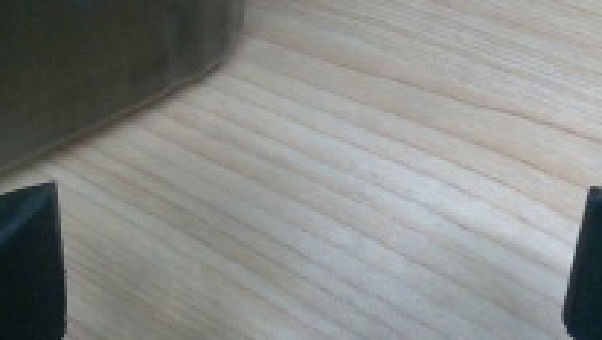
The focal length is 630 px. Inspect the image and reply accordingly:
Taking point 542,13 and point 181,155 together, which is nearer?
point 181,155

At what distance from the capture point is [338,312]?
128mm

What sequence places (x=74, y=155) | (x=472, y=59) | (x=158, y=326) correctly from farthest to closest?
(x=472, y=59) > (x=74, y=155) > (x=158, y=326)

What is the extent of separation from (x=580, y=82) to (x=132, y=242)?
0.395 ft

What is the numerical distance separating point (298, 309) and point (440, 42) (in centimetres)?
8.9

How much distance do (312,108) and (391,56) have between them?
29mm

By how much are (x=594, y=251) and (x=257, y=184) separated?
0.249 ft

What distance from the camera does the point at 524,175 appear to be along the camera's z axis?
150mm

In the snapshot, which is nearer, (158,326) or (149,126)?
(158,326)

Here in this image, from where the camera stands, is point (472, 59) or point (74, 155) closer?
point (74, 155)

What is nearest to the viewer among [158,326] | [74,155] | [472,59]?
[158,326]

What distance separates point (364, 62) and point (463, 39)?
0.096 ft

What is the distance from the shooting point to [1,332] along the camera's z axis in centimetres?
7.1

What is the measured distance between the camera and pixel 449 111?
6.37 inches

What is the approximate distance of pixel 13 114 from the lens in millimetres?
150

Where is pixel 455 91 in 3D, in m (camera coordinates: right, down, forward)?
(0.039, -0.020, 0.167)

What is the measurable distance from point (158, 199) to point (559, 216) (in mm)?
90

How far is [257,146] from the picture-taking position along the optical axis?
0.153 m

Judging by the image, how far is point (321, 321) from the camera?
0.126m

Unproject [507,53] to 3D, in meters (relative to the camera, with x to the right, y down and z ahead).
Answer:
(0.055, -0.031, 0.176)

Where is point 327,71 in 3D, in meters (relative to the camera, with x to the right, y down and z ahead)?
(0.007, -0.026, 0.170)

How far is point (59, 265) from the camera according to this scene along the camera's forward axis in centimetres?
8.8

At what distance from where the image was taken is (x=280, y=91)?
164 mm
